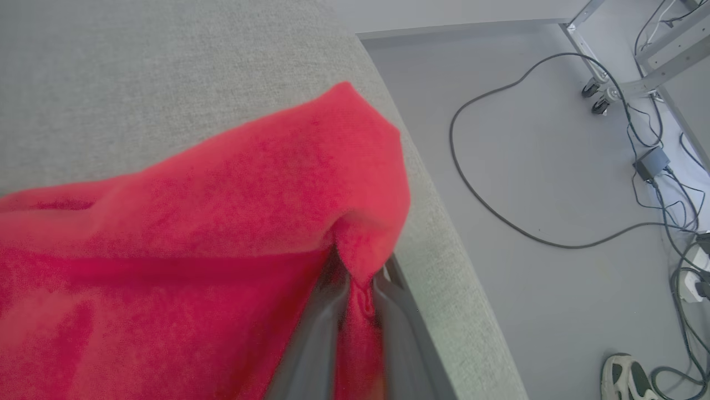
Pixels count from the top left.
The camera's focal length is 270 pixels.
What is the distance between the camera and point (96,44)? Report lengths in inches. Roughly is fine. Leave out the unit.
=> 8
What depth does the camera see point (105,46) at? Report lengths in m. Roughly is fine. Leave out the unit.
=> 0.20
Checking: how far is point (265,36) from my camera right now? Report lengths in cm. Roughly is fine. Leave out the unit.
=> 24
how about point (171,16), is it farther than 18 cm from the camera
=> Yes
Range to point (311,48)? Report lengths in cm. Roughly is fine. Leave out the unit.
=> 24
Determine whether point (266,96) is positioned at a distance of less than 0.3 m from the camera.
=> Yes
